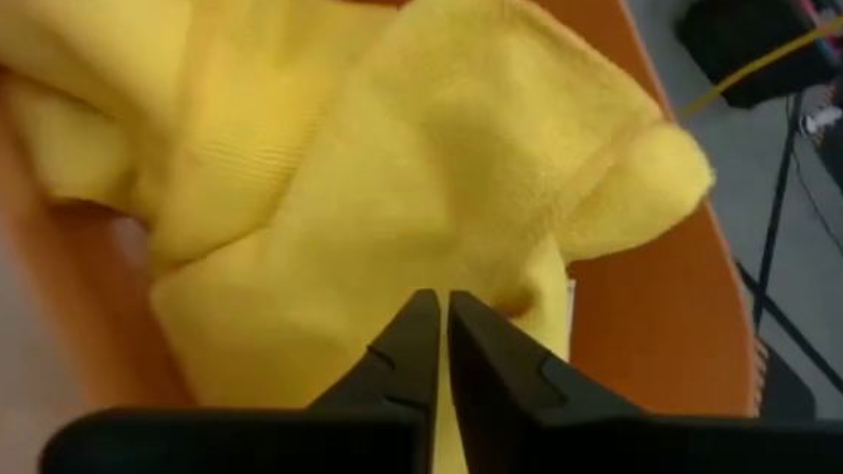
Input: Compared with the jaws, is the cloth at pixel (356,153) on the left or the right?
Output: left
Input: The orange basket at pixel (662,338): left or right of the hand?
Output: right
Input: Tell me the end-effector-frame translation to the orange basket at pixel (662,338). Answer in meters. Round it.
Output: right by 0.09 / down by 0.05 / forward by 0.06
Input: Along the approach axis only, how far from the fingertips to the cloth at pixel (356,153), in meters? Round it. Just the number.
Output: 0.04
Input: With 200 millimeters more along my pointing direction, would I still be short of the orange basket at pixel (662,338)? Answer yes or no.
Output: No
